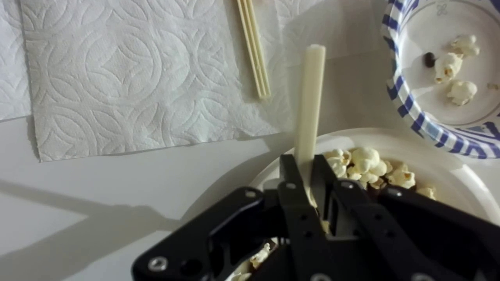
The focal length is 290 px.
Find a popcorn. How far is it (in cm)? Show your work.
Position in the image: (464, 88)
Endpoints: (457, 104), (466, 81)
Size in pixels = sqrt((466 - 457)^2 + (104 - 81)^2) = 25 px
Physical size: about 1.8 cm
Distance = focal length * physical size / size in pixels = 290 * 1.8 / 25 = 20.9 cm
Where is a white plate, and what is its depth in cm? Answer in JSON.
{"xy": [438, 168], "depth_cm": 20.4}
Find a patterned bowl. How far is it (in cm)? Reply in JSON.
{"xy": [424, 22], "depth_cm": 22.3}
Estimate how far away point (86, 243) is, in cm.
20.5
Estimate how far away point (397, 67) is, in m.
0.182
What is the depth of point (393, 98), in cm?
18.7
